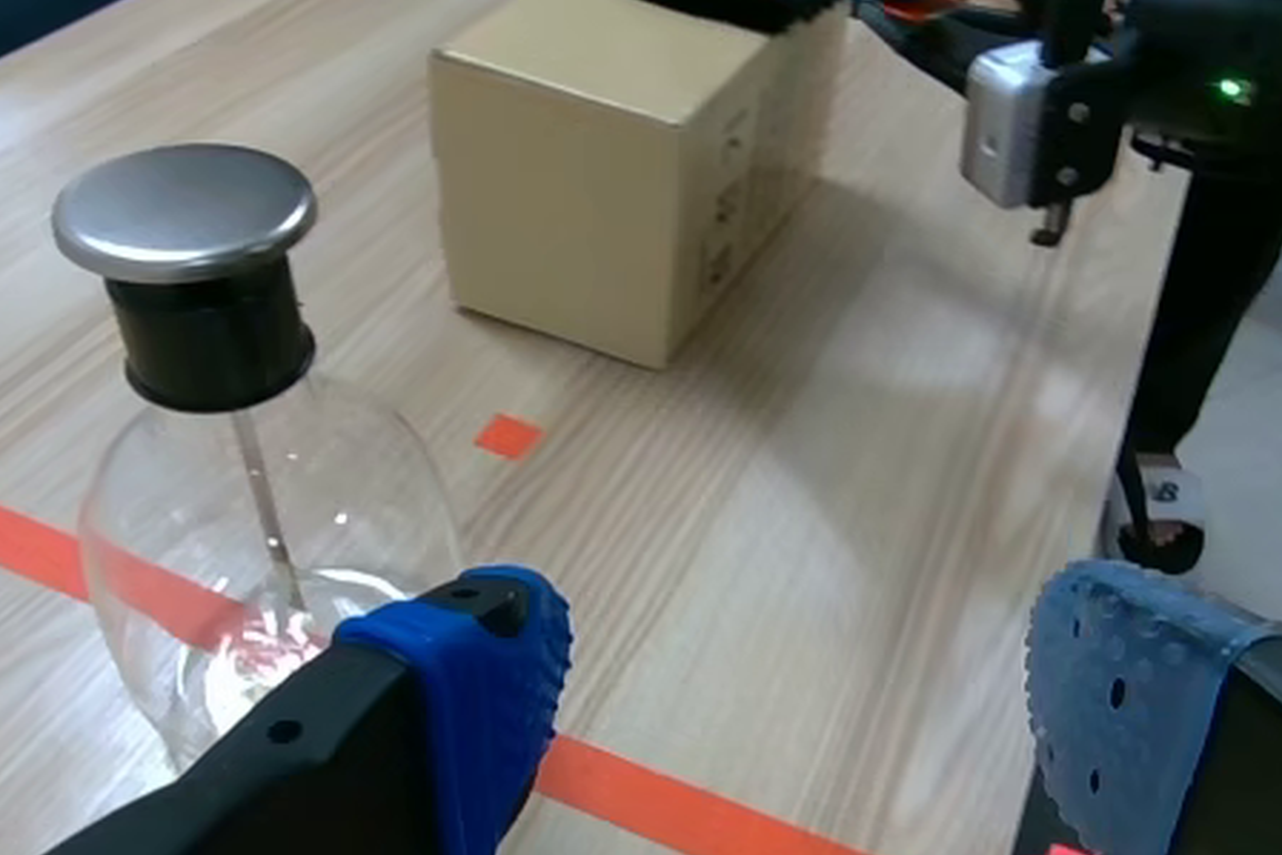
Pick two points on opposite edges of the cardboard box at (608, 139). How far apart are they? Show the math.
Actual size ≈ 13.1 cm
Edges: (499, 315), (687, 14)
Size in the image = √((687 − 499)² + (315 − 14)²) = 355 px
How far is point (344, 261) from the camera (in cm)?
47.1
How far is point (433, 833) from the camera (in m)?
0.109
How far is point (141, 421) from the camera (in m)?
0.252
